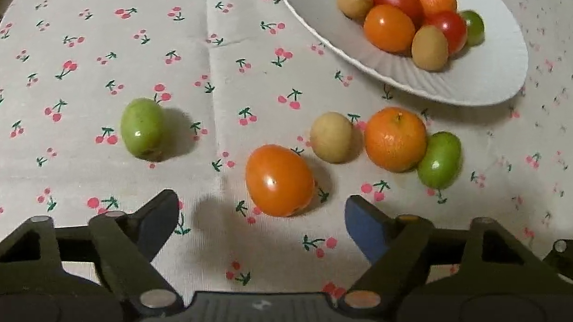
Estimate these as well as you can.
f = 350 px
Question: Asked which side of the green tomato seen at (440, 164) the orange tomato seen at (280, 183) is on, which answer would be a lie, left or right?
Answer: right

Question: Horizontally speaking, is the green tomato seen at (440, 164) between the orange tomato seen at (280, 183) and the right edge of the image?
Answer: yes

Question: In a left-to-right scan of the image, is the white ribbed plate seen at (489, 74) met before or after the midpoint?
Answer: after

